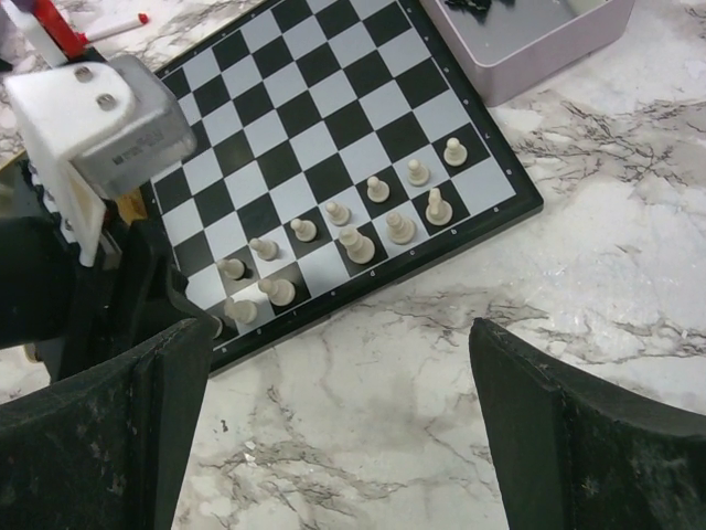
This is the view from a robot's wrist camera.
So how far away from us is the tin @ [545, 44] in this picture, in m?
0.310
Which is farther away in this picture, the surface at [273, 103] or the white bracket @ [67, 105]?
surface at [273, 103]
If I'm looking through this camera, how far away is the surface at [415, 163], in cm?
32.5
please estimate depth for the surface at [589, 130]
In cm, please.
33.2
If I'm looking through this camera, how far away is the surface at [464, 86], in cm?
34.9
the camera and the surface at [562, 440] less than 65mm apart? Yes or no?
no
